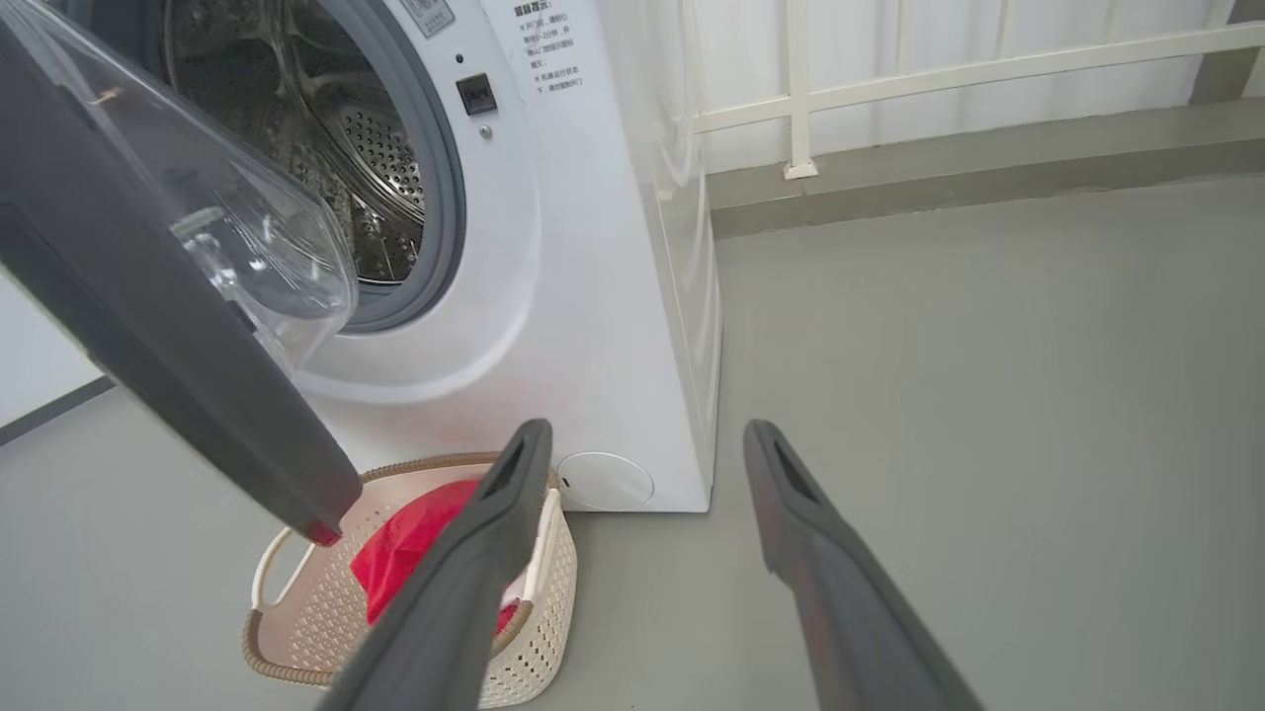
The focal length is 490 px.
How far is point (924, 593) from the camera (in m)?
0.461
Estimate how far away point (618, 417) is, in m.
0.478
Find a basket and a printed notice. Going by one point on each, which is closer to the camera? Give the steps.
Basket: pixel (304, 628), depth: about 48.8 cm
Printed notice: pixel (547, 36), depth: about 27.6 cm
Compare the depths: 27.6 < 48.8
Closer: printed notice
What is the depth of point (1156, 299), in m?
0.673
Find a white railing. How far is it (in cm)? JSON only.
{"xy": [906, 80], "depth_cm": 101.5}
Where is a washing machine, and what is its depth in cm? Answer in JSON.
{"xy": [471, 121], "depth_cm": 33.3}
